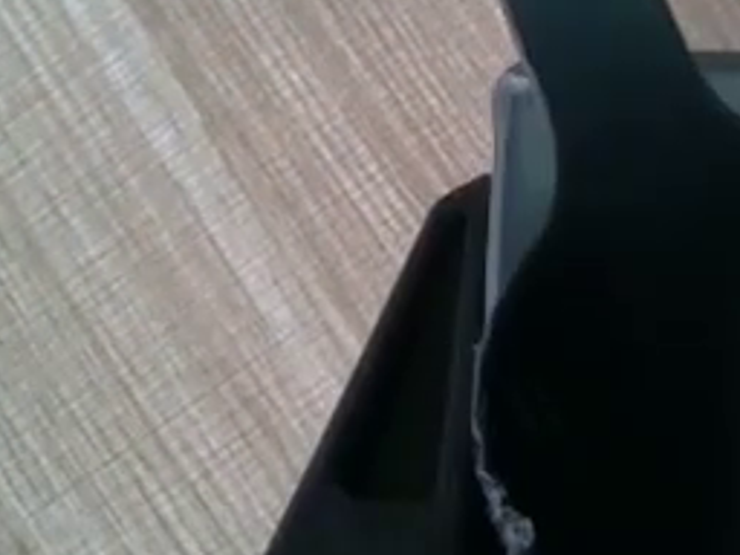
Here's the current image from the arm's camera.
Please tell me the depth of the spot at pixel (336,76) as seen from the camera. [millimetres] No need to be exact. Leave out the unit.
180

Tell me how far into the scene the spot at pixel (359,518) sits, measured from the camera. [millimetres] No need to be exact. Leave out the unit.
81

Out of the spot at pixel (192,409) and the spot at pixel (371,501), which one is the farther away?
spot at pixel (192,409)

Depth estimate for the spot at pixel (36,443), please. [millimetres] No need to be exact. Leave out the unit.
196

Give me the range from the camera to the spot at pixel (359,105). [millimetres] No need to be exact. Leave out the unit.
179

